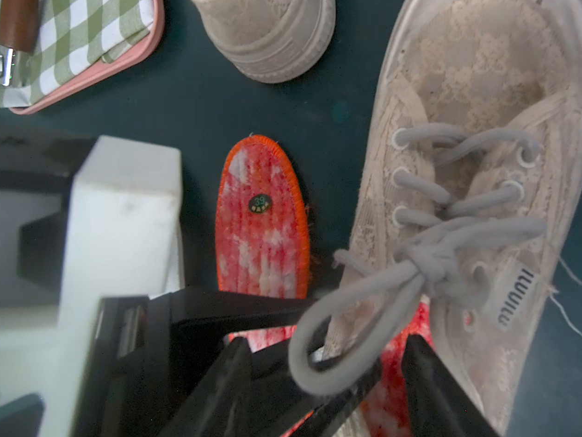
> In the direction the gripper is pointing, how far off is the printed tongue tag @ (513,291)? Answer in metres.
Around 0.028 metres forward.
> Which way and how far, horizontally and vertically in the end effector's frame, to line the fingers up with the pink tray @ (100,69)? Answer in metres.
It's 0.190 metres left and 0.047 metres up in the gripper's frame.
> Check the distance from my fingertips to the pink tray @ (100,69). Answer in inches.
roughly 11.5 inches
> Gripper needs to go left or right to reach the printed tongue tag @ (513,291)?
Right, that's it.
